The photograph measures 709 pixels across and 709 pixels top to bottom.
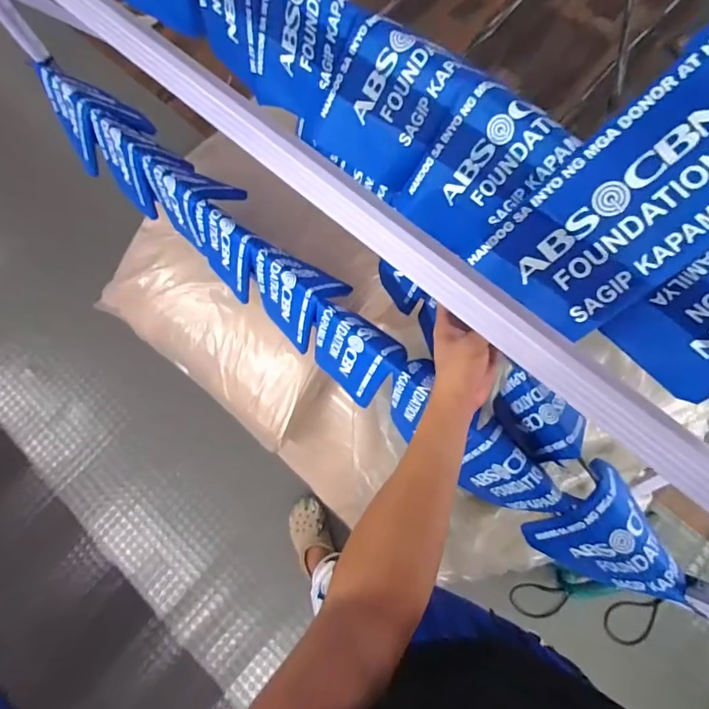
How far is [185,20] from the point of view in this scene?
0.71 metres

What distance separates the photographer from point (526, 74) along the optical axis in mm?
1713

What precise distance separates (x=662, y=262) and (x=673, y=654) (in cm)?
126.6

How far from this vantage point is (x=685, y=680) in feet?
3.61

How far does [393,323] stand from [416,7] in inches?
51.99

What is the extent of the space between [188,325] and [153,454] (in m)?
0.57

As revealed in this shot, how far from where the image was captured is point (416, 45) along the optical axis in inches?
19.19

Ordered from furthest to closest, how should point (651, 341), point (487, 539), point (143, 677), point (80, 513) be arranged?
point (80, 513), point (143, 677), point (487, 539), point (651, 341)

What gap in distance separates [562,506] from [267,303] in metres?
0.60

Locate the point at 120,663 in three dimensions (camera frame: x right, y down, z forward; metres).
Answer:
(-0.683, 0.904, 1.253)

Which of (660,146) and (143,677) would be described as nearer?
(660,146)

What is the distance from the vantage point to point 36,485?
4.738 feet

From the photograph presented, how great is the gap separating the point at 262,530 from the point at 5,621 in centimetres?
85.9

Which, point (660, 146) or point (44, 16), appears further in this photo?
point (44, 16)

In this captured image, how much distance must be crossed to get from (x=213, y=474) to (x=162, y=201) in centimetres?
86.4

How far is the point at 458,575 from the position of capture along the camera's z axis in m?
0.86

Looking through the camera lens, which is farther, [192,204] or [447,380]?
[192,204]

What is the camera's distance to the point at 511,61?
1666mm

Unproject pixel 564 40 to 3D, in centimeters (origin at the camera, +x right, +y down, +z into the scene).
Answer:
(79.9, -119.6, 163.6)

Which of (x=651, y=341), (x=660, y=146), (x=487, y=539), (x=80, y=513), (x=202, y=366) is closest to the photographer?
(x=660, y=146)

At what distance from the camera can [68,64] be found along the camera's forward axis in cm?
86.8

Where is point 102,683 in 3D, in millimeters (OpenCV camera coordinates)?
(-733, 957, 1247)

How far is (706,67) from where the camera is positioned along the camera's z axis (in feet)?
1.12
